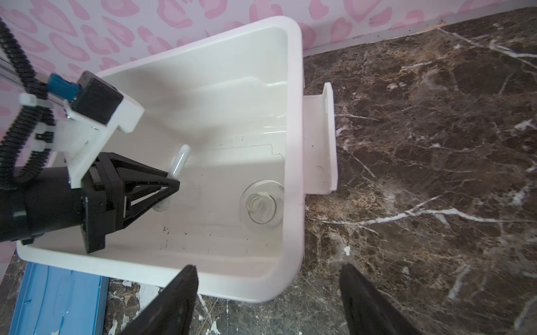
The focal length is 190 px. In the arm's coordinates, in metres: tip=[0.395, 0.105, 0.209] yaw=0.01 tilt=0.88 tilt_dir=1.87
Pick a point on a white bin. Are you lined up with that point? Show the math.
White bin: at (217, 91)
Spot straight below the gripper: (278, 269)
Offset right in the image ~ -0.098 m
Offset up in the image ~ 0.206 m
Image right, in the arm's axes = (cos(yaw), sin(yaw)) = (cos(0.01), sin(0.01)) = (1.000, 0.010)
Image up, in the arm's axes = (-sin(yaw), cos(yaw)) = (-0.010, 1.000)
Move = offset right * image right + offset up * image up = -0.098 * (1.000, 0.010) + 0.206 * (-0.010, 1.000) = (-0.100, 0.205) m
Goal = tip + move = (0.395, 0.105) + (-0.100, 0.205) = (0.295, 0.310) m
Distance to move = sqrt((-0.100)**2 + 0.205**2) = 0.228 m
Lined up (within 0.02 m)? 0.228 >= 0.02, so no
